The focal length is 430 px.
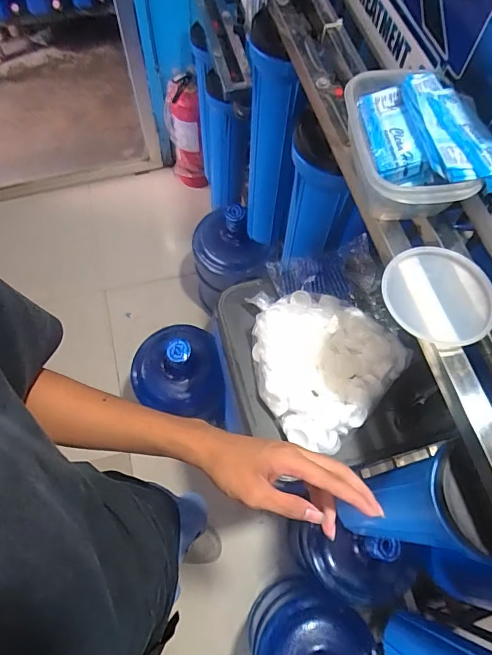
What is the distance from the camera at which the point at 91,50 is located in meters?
2.02

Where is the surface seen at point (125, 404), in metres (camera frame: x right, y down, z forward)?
(-0.122, 0.079, 0.437)

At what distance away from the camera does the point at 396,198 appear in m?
0.42

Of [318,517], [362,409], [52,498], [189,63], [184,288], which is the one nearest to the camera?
[52,498]

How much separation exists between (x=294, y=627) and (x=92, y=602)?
0.70m

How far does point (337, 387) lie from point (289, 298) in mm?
150

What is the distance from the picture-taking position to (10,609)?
25.3cm

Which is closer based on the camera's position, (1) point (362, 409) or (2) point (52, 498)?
(2) point (52, 498)

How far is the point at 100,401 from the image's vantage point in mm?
428

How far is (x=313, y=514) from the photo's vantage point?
1.237ft

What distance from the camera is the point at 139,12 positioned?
4.372ft

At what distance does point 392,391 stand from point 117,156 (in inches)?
62.79

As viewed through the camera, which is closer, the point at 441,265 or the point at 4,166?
the point at 441,265

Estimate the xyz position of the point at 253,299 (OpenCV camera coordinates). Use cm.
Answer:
(1.1, -4.3, 66.3)

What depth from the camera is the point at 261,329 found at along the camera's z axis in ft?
2.06

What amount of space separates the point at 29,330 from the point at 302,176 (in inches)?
17.63

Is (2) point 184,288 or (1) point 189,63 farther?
(2) point 184,288

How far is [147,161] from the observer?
1.71 m

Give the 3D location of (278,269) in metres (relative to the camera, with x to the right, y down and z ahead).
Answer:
(0.054, -0.098, 0.726)

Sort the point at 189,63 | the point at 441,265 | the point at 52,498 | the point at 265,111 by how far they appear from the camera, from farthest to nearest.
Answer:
the point at 189,63 > the point at 265,111 > the point at 441,265 > the point at 52,498

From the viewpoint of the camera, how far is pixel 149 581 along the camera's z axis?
41.2cm

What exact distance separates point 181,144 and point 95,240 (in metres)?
0.49

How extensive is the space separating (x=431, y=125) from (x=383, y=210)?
0.09m
